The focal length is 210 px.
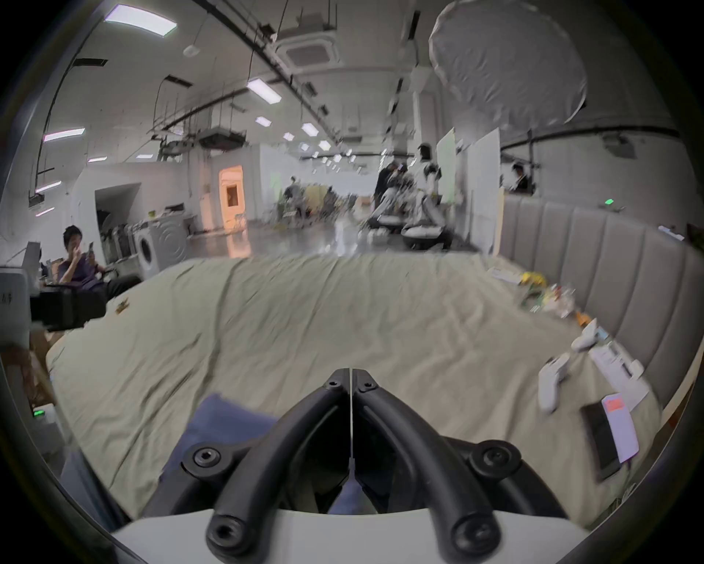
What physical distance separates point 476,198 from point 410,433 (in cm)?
361.6

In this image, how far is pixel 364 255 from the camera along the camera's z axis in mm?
1002

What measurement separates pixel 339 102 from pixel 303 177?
2985 mm

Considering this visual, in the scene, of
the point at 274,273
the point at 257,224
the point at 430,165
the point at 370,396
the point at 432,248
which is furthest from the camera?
the point at 257,224

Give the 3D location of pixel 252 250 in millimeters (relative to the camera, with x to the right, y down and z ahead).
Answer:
(-1907, -610, 3671)

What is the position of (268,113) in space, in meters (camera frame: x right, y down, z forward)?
(-2.796, -5.585, 5.054)

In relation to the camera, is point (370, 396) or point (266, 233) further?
point (266, 233)

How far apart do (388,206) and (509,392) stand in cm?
415.4

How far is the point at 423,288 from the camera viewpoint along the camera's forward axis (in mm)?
648

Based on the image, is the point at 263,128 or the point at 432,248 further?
the point at 263,128

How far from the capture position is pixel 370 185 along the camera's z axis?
21.801 feet

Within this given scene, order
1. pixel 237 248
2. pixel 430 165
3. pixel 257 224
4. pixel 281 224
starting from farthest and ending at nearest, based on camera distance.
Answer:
pixel 257 224, pixel 281 224, pixel 237 248, pixel 430 165

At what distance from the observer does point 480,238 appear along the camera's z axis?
2.76 m

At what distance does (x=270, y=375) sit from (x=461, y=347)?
372mm

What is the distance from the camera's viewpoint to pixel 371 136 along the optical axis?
631.3cm

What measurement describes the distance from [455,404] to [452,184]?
12.963 ft

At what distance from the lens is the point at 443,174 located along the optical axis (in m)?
3.55

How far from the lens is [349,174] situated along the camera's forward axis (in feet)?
21.86

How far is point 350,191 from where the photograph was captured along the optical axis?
6670 millimetres

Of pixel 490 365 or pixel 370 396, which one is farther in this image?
pixel 490 365

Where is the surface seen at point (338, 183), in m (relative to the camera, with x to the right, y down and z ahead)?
(-0.477, -3.411, 6.662)

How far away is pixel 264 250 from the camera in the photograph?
139.79 inches

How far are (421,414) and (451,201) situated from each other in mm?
3880
